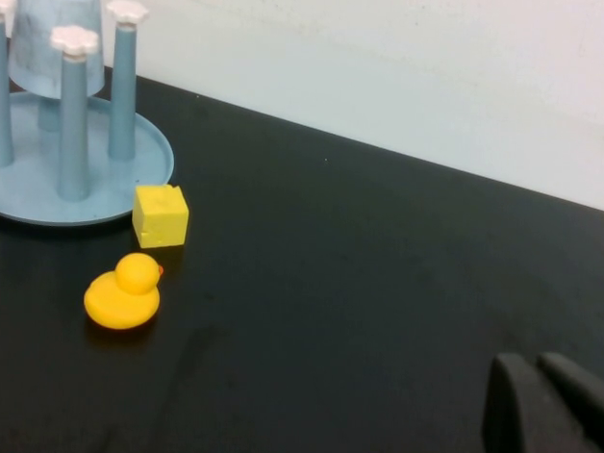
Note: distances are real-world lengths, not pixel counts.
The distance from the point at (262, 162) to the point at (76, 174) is 6.2 inches.
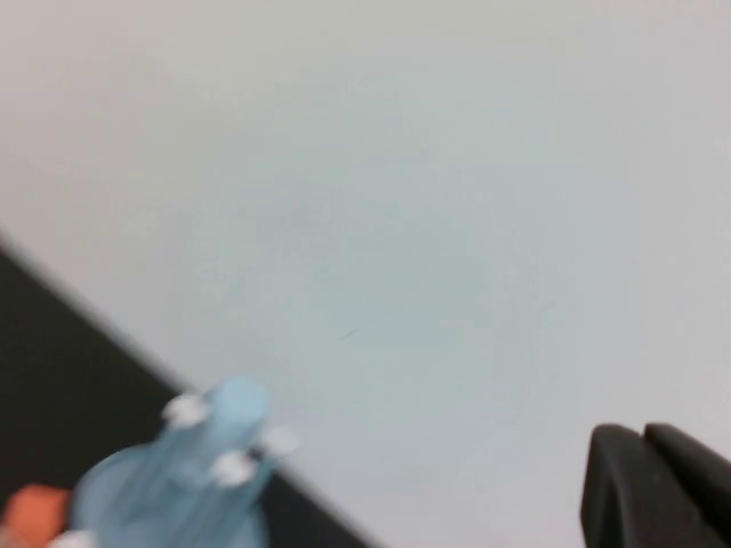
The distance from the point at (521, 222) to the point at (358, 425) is 10.6 inches.
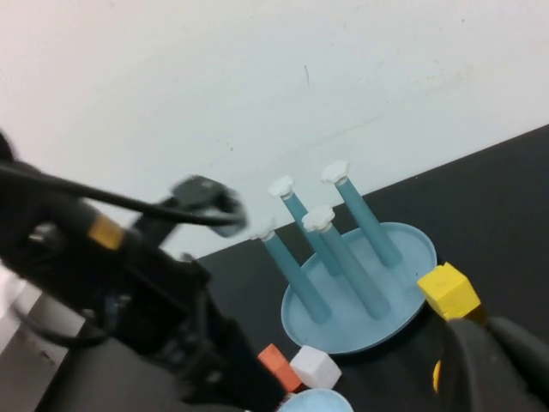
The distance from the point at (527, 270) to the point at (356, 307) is 5.6 inches.
